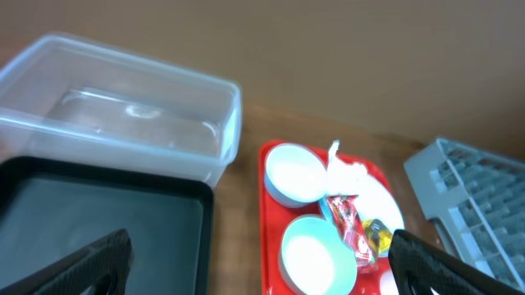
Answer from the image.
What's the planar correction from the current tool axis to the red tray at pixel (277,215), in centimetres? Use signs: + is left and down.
-2.5, 23.2
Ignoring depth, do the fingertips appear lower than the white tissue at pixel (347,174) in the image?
yes
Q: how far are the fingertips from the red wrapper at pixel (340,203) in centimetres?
37.0
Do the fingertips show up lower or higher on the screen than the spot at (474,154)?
lower
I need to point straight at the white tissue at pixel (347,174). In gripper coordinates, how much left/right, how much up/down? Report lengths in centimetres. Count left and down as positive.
-16.1, 19.8
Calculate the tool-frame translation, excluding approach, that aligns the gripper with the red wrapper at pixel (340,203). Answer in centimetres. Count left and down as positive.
-12.7, 20.2
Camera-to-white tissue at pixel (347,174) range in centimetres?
51.0
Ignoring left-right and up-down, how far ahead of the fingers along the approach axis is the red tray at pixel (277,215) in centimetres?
28.8
